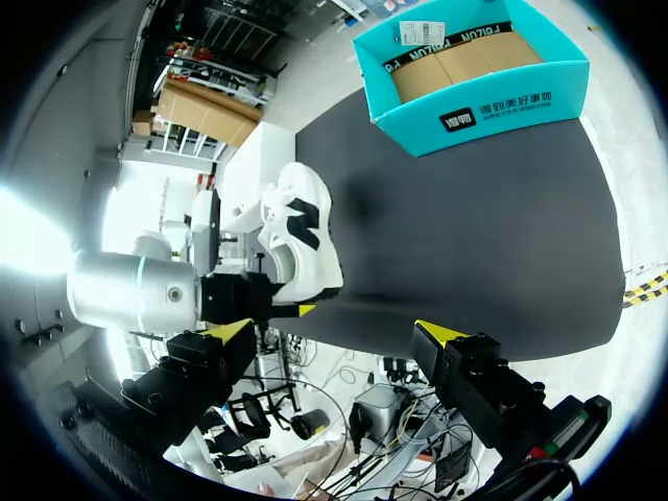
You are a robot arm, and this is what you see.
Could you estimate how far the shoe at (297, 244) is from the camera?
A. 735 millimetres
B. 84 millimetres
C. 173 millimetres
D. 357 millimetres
D.
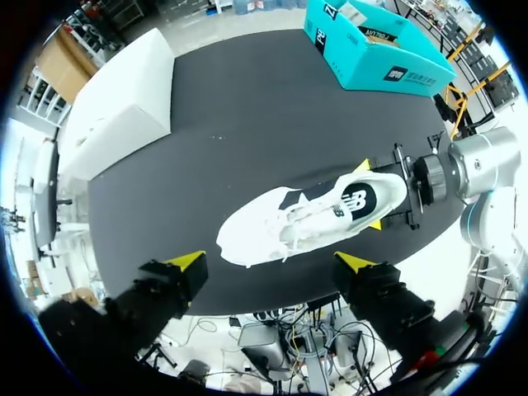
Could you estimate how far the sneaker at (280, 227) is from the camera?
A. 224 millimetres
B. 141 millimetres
A.
